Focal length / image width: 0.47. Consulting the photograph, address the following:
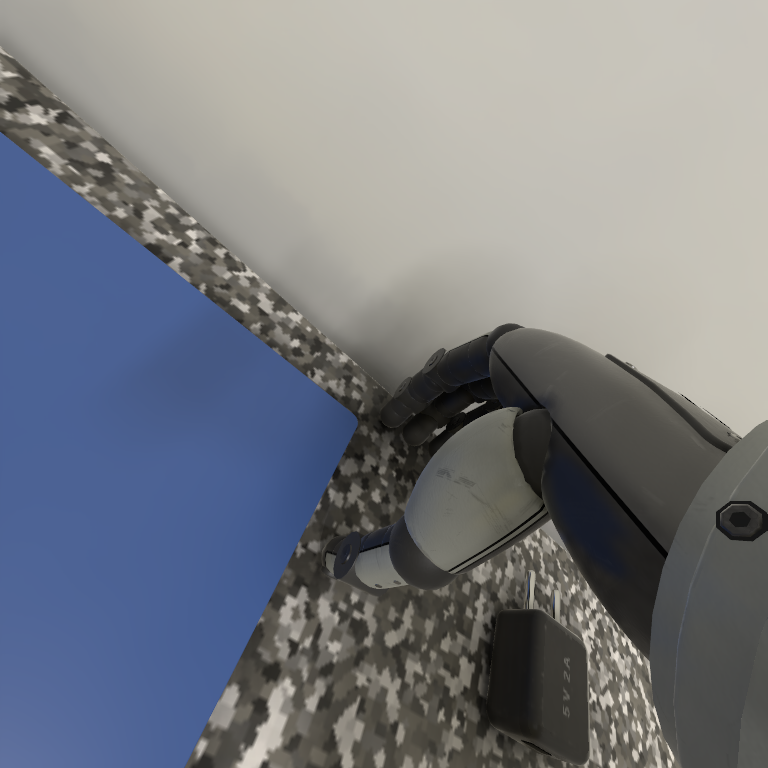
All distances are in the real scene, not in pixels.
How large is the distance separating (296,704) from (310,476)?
66mm

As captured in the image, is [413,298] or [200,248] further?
[413,298]

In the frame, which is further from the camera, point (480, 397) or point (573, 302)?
point (573, 302)

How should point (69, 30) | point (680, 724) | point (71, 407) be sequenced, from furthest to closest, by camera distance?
point (69, 30) → point (71, 407) → point (680, 724)

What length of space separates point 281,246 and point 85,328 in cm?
14.3

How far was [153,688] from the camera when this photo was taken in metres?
0.088

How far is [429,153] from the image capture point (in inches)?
6.80

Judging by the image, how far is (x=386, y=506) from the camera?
16.2 centimetres

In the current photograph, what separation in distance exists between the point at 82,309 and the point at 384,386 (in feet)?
0.652

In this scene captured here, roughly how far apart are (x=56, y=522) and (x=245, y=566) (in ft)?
0.153

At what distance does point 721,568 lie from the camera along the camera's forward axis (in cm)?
3.6

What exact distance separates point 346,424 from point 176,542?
0.229 feet

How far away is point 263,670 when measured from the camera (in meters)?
0.112

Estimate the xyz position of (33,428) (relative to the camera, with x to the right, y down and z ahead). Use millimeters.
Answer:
(-87, 11, 94)

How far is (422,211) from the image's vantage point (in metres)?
0.191

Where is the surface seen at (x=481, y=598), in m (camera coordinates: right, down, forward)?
(0.044, 0.097, 0.172)

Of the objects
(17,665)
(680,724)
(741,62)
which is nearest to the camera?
(680,724)

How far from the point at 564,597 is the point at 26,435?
241mm

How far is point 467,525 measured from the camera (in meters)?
0.077

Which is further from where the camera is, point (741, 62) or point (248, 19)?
point (248, 19)

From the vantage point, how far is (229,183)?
8.51 inches

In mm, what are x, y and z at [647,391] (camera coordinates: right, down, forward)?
(47, 1, 68)

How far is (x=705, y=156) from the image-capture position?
14.3 cm
